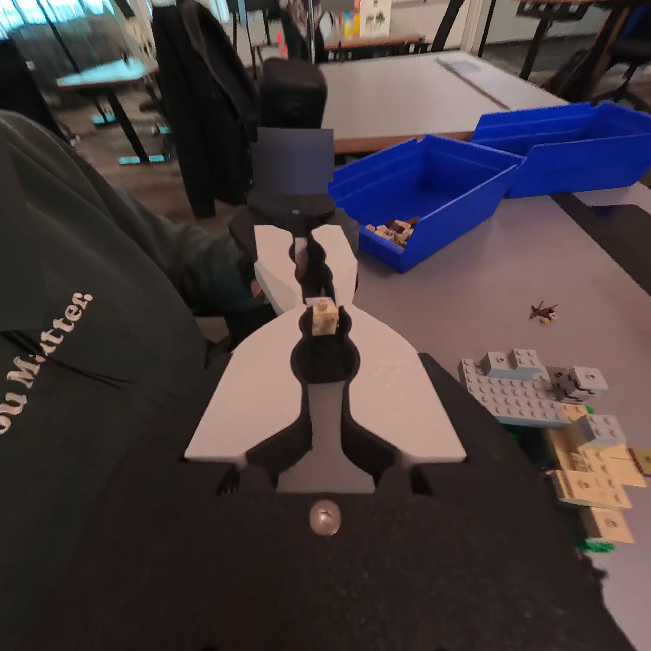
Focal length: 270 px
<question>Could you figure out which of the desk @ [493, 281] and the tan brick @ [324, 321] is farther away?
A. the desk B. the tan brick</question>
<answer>A.</answer>
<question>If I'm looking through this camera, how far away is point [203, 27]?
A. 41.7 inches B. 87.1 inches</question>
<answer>A.</answer>
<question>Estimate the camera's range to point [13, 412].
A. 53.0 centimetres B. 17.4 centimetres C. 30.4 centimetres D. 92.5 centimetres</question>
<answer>B.</answer>
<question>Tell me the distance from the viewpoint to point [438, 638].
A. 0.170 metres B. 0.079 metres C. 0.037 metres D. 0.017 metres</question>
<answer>C.</answer>
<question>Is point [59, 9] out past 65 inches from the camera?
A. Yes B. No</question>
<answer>A.</answer>
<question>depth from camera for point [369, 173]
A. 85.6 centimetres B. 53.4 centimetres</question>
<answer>B.</answer>
